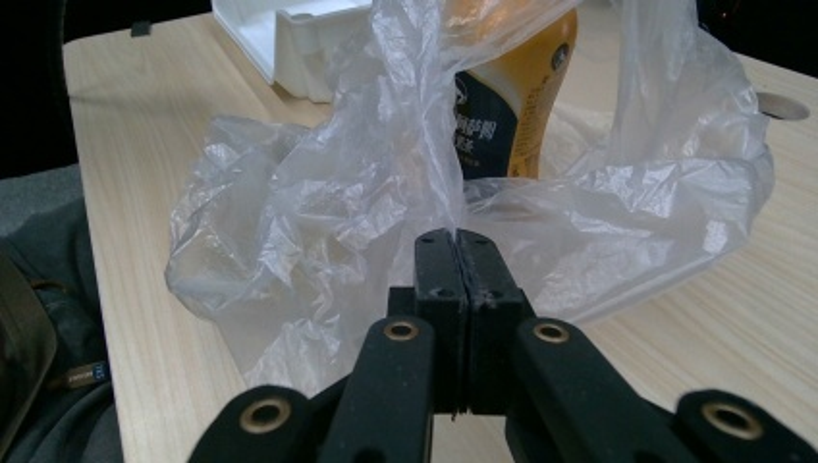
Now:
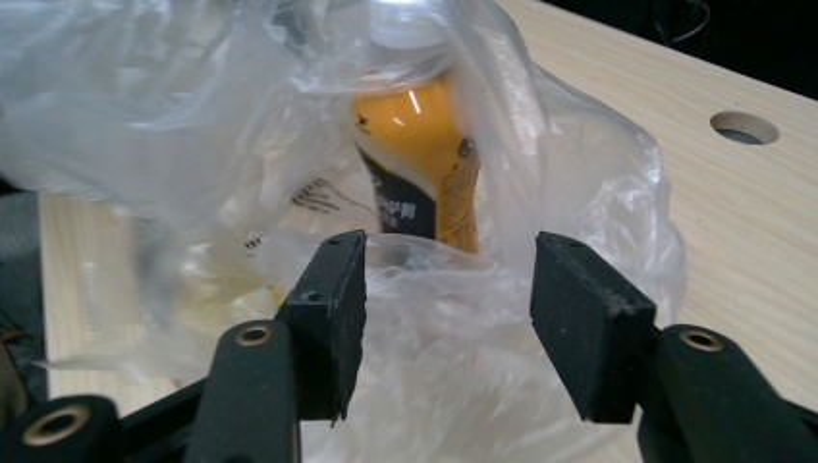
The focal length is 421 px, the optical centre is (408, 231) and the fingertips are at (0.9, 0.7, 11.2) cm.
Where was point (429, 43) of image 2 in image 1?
out of view
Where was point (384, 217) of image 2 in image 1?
[459, 140]
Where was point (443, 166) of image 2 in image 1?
[534, 77]
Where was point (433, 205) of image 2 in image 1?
[514, 124]
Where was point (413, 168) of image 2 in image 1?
[507, 79]
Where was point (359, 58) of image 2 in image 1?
out of view
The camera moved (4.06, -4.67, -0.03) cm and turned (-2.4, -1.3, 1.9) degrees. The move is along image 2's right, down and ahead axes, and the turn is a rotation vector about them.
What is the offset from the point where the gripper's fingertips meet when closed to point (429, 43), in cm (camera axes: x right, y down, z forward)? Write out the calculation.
Match in image 1: out of view, so can't triangulate
Estimated depth ≈ 15.1 cm
Right of the camera = (x - centre x) * depth / focal length = (429 - 408) * 15.1 / 421 = 0.8 cm
Down from the camera = (y - centre y) * depth / focal length = (43 - 231) * 15.1 / 421 = -6.7 cm
Offset = (right, down, depth) - fingertips = (0.8, -6.7, 15.1) - (0.9, 0.7, 11.2) = (-0.1, -7.4, 3.9) cm
Between the fingers? no
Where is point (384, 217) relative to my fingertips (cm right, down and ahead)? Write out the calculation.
Match in image 1: (459, 140)
Lens distortion: small
With the camera's turn undone = (459, 140) rotated by (2.4, 1.3, -1.9) degrees = (466, 119)
Parallax in y = 119 - 217 = -98 px
Pixels from centre = 119 - 231 = -112 px
Depth = (focal length * move down - pixels from centre * move ahead) / parallax = (421 * (-4.67) - (-112) * (-0.03)) / (-98) = (-1966.07 - 3.36) / (-98) = -1969.43 / (-98) = 20.1 cm
Right of the camera = (x - centre x) * depth / focal length = (384 - 408) * 20.1 / 421 = -1.1 cm
Down from the camera = (y - centre y) * depth / focal length = (217 - 231) * 20.1 / 421 = -0.7 cm
Offset = (right, down, depth) - fingertips = (-1.1, -0.7, 20.1) - (0.9, 0.7, 11.2) = (-2.0, -1.4, 8.9) cm
Between the fingers? no
